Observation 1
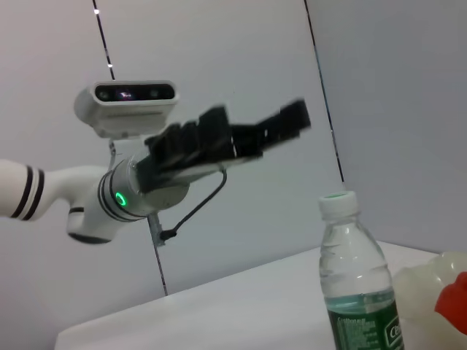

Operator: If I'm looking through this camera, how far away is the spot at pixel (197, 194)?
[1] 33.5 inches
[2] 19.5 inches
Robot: 1
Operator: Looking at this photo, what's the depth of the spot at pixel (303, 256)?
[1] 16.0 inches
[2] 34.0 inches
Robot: 2
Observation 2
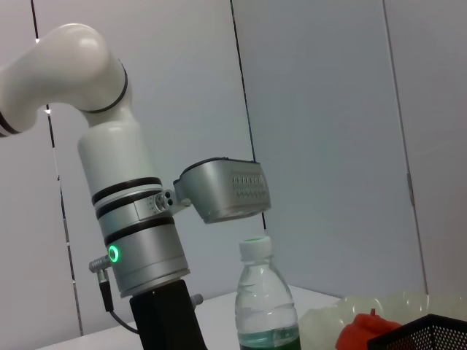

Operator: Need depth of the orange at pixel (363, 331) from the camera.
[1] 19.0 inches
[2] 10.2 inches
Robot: 1
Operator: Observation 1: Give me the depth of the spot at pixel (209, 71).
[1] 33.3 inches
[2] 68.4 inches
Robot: 1
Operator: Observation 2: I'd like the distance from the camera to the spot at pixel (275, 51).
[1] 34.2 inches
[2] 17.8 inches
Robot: 1
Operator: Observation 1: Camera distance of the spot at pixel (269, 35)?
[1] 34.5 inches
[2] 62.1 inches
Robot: 1
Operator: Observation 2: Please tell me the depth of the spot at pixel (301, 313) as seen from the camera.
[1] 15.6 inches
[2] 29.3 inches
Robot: 2
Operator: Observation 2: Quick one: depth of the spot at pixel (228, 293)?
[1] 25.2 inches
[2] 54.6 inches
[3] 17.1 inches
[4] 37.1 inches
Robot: 4
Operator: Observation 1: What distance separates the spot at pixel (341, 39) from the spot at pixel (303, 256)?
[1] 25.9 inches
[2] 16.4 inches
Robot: 2
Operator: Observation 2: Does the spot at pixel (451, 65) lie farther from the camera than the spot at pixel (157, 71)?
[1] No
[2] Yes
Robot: 1
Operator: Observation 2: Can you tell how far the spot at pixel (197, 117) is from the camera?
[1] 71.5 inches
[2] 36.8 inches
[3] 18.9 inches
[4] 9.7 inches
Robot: 2
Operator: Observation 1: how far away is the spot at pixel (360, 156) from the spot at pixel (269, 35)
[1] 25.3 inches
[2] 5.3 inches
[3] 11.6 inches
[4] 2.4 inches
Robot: 3
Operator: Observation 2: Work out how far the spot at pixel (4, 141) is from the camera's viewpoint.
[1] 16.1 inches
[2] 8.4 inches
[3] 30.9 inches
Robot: 3
